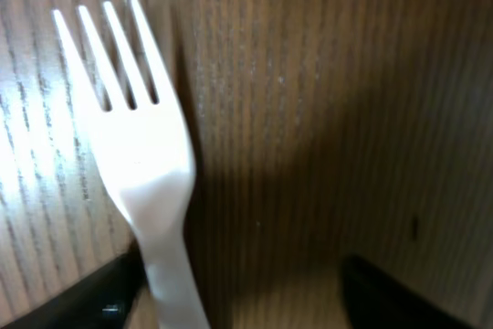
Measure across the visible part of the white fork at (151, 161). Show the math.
Physical size ~ 2.7 cm
Edges: (103, 179), (191, 147)
Size in the image = sqrt((191 - 103)**2 + (179 - 147)**2) = 94 px
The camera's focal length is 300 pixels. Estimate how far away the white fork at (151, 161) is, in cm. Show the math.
Distance = focal length * physical size / size in the image = 300 * 2.7 / 94 = 8.6 cm
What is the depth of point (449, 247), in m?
0.105
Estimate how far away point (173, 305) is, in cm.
9.8
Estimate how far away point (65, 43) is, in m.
0.073
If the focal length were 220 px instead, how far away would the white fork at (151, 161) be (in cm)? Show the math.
Distance = focal length * physical size / size in the image = 220 * 2.7 / 94 = 6.3 cm
